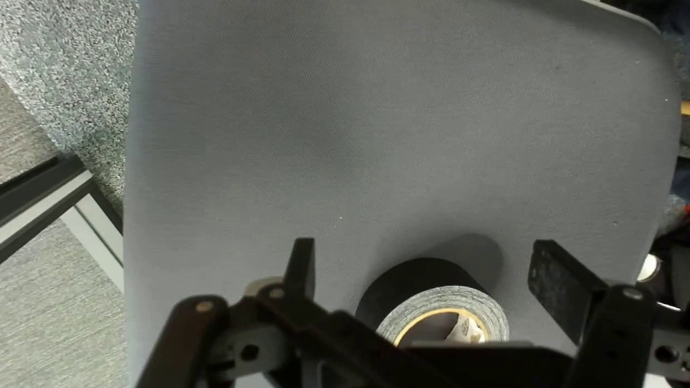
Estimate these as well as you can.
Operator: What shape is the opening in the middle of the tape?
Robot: Round, like a circle
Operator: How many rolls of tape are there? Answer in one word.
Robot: One
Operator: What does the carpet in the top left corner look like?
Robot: It has a speckled pattern of light and dark grey flecks.
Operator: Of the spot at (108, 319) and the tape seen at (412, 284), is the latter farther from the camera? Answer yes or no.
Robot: No
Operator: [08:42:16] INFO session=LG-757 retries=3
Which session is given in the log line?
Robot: LG-757
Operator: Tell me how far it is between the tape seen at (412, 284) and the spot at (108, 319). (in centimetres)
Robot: 108.2 cm
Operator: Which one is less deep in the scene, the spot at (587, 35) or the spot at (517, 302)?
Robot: The spot at (587, 35)
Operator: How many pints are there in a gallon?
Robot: There are eight pints in a gallon.
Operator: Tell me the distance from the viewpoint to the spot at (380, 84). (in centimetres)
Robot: 29.0 cm
